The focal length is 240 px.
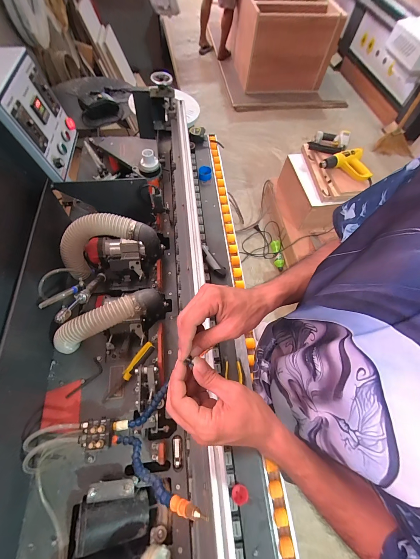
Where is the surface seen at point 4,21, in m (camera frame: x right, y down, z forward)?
(-0.761, -0.954, 0.863)

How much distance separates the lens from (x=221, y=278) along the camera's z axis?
0.727m

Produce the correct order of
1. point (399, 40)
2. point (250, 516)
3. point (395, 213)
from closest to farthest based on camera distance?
point (395, 213) → point (250, 516) → point (399, 40)

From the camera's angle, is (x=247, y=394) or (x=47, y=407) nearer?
(x=247, y=394)

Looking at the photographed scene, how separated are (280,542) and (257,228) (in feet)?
5.068

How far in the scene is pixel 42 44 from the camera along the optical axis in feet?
3.442

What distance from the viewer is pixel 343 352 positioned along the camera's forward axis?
0.792 ft

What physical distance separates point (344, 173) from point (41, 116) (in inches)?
55.26

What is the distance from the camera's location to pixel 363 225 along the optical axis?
0.289 metres

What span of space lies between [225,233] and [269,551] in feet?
2.532

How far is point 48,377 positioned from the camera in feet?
1.885

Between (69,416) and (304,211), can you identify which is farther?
(304,211)

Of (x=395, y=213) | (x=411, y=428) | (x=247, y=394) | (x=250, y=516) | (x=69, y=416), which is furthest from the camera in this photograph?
(x=69, y=416)

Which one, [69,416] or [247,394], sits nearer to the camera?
[247,394]

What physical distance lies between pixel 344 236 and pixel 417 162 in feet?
0.408

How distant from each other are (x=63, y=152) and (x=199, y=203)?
1.417 ft

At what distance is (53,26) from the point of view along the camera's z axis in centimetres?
108.5

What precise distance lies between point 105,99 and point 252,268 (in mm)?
1161

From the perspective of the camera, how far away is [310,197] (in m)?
1.529

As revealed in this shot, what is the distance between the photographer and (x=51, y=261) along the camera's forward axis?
67.3 cm

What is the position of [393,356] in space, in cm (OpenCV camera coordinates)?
(14.6, 6.2, 19.4)

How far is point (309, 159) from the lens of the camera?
1.474 m

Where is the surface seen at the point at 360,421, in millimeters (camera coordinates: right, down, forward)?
(131, 125, 213)
